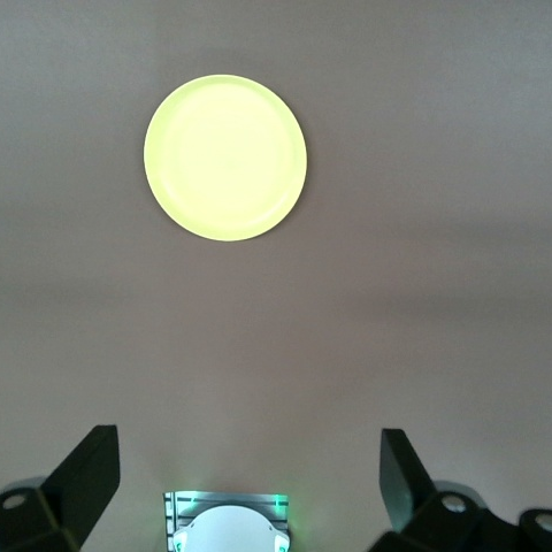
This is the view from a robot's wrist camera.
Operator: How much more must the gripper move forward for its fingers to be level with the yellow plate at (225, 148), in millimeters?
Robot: Still 373mm.
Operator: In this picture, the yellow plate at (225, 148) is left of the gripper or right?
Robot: From what I can see, left.
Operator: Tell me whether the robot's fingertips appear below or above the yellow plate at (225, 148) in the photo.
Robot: The robot's fingertips appear below the yellow plate at (225, 148) in the photo.
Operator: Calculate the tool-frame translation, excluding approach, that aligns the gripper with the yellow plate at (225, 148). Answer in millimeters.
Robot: Go 52mm to the left and 167mm up.
